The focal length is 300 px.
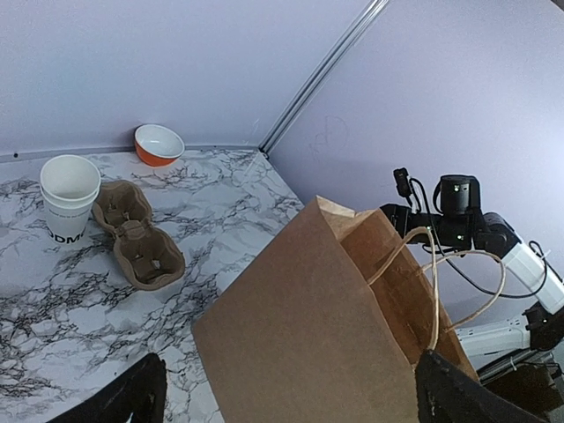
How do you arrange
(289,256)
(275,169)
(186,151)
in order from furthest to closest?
1. (275,169)
2. (186,151)
3. (289,256)

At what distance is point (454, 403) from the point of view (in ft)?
0.21

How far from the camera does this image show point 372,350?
0.21 m

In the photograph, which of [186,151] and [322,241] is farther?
[186,151]

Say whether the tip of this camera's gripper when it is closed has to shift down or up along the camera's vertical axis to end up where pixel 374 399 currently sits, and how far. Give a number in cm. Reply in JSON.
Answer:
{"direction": "down", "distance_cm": 9.2}

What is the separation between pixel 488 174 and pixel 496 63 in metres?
0.29

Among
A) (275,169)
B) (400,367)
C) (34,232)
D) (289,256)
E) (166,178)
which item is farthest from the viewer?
(275,169)

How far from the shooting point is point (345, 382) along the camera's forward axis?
0.725 ft

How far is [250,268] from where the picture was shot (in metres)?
0.32

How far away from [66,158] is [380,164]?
737 millimetres

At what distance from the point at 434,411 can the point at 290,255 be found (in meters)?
0.21

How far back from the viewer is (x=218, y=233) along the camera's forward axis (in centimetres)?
60.6

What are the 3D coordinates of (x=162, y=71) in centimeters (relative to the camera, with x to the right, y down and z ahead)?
(-26.0, -30.2, 53.1)

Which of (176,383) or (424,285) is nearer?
(424,285)

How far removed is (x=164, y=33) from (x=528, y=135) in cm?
84.3

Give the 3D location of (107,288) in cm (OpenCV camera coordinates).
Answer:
(-27.2, 10.8, 38.6)

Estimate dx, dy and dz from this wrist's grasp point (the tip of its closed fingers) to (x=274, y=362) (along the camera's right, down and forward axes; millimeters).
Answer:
(-15, 99, 193)

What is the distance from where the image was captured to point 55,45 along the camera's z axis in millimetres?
331

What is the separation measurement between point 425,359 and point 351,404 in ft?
0.55

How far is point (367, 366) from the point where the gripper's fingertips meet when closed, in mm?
146

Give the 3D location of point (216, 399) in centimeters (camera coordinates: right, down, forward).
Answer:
(-10.4, 26.5, 37.0)

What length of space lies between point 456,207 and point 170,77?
61.3cm

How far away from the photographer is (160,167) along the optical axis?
626 mm

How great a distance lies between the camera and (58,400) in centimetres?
24.1

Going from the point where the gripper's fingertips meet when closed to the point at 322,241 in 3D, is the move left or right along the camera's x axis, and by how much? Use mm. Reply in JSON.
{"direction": "right", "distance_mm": 28}

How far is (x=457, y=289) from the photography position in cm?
70.9
